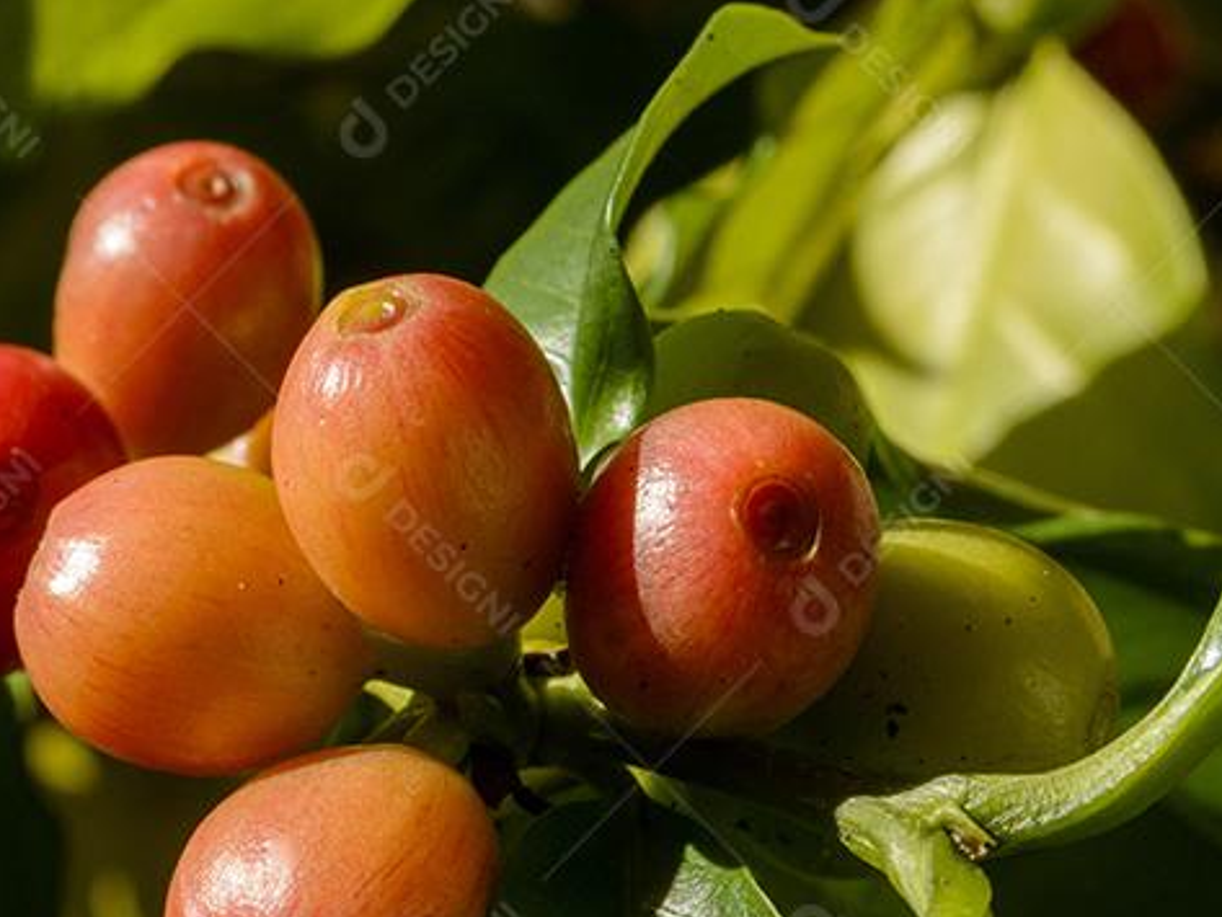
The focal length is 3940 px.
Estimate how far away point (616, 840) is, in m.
0.16
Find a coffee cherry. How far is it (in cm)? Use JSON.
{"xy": [427, 461], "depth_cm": 15.2}
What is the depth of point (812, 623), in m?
0.15
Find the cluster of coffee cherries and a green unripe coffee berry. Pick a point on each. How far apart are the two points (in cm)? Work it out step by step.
Cluster of coffee cherries: pixel (396, 556), depth ≈ 15.4 cm
Green unripe coffee berry: pixel (964, 665), depth ≈ 15.6 cm
Offset in the image plane ≈ 2.3 cm
Depth offset = 15.6 − 15.4 = 0.2 cm
Straight-line distance = √(offset in the image plane² + depth offset²) = √(2.3² + 0.2²) = 2.3 cm
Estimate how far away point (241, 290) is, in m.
0.18
